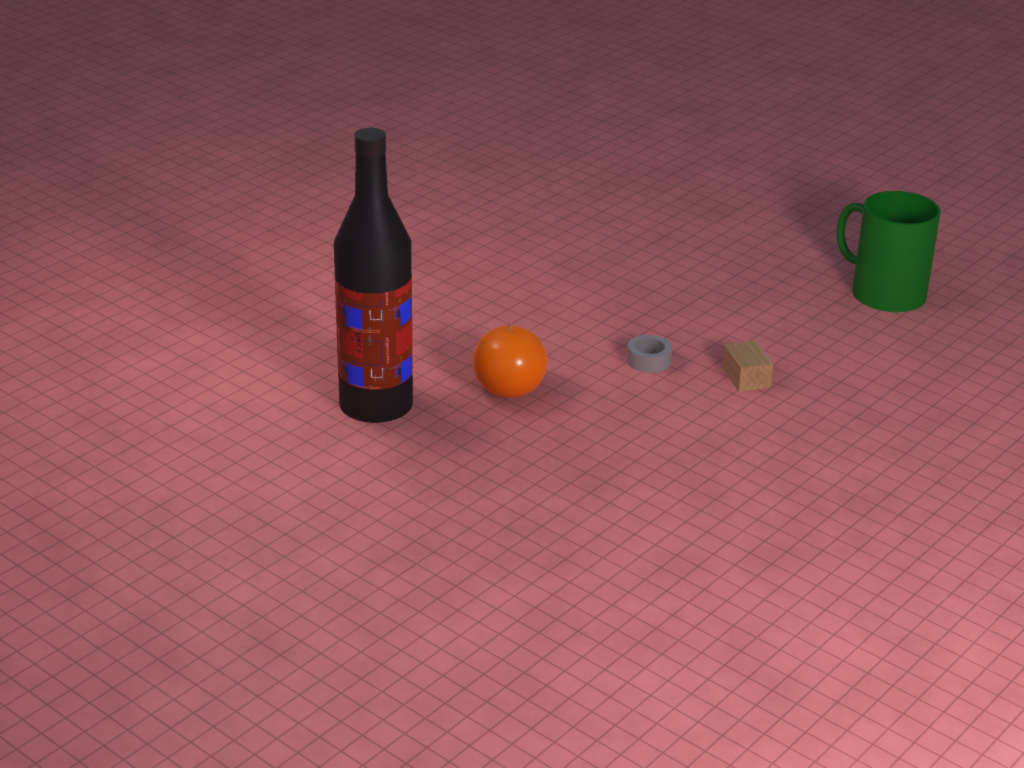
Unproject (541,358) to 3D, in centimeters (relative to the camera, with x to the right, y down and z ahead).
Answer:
(3.0, -2.6, 187.4)

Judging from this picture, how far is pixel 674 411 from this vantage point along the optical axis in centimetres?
188.6

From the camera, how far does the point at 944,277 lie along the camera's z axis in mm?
2143

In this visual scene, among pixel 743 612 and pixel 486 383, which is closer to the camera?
pixel 743 612

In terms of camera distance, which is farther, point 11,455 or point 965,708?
point 11,455

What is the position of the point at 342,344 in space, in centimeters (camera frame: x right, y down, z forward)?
(-16.9, -3.9, 182.5)

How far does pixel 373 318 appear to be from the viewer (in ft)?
5.877

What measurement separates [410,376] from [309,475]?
158 mm

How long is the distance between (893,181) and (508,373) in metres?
0.748

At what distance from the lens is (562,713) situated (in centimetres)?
149.6

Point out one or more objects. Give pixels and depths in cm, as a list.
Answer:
- bottle (373, 294): 177.7 cm

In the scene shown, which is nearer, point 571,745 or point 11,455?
point 571,745

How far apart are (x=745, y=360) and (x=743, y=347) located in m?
0.027

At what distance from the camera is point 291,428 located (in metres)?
1.844

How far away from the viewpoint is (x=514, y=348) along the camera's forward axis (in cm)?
185.9

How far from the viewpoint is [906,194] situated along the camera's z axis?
2.081 m

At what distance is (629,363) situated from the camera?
195.9 centimetres

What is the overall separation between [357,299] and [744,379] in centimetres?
42.2
